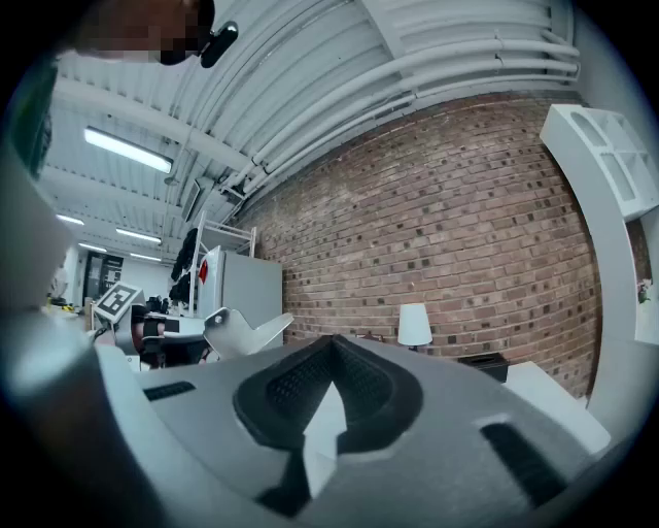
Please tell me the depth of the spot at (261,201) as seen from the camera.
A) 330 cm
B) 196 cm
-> B
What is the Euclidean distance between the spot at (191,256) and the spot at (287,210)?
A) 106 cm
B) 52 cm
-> A
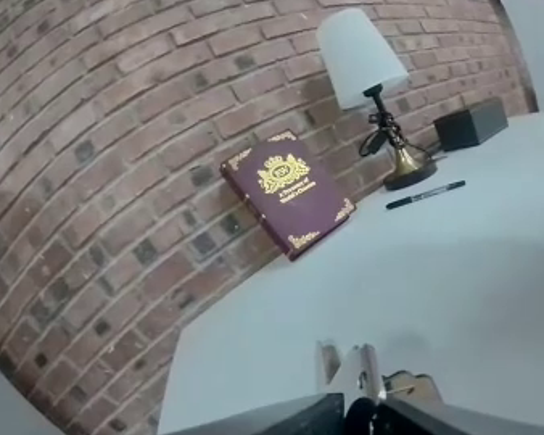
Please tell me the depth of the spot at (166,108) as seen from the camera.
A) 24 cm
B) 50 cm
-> B
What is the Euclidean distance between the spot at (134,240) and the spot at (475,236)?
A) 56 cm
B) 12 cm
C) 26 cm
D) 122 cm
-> A
